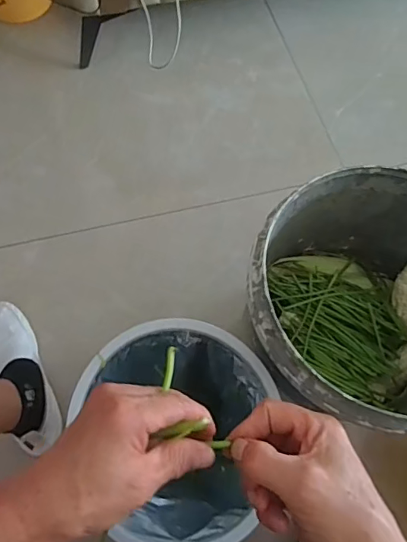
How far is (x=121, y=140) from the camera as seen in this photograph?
3.331 feet

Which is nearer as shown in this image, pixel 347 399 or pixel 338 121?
pixel 347 399

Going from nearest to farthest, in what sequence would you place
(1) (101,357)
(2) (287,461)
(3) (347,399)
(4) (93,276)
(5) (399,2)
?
1. (2) (287,461)
2. (3) (347,399)
3. (1) (101,357)
4. (4) (93,276)
5. (5) (399,2)

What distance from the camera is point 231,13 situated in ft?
3.545

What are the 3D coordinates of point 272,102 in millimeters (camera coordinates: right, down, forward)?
(157, -387, 1061)

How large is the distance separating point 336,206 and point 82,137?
61.2 cm

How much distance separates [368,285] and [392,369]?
0.124m

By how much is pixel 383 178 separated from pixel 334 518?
436 millimetres

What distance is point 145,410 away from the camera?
0.310 meters

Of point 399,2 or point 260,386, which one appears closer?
point 260,386

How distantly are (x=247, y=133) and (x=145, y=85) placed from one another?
0.256 m

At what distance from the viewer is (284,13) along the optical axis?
110.4 centimetres

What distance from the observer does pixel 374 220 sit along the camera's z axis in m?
0.713

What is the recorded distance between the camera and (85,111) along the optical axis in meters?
1.030

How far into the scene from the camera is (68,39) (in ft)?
3.495

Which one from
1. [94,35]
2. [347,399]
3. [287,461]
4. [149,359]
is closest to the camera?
[287,461]

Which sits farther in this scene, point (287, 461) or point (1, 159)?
point (1, 159)

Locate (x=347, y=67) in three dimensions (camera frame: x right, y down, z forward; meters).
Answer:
(0.344, -0.487, 1.106)

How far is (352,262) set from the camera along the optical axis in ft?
2.571

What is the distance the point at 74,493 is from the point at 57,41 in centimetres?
107.4

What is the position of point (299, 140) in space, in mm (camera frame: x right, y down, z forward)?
(212, -288, 1032)

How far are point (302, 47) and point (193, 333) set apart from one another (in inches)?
32.56

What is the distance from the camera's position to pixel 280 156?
3.327 feet
